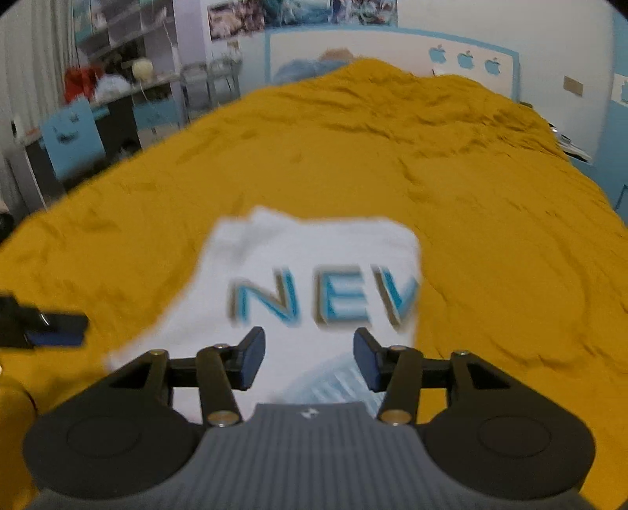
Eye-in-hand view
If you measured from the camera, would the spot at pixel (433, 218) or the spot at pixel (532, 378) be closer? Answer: the spot at pixel (532, 378)
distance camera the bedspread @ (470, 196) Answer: ~50.0 centimetres
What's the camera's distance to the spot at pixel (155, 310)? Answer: ~32.4 centimetres
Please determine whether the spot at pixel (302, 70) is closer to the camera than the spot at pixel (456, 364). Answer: no
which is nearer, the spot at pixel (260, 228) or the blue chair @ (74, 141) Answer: the spot at pixel (260, 228)
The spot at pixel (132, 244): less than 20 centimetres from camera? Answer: no
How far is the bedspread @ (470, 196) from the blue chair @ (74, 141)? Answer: ~189.2 centimetres
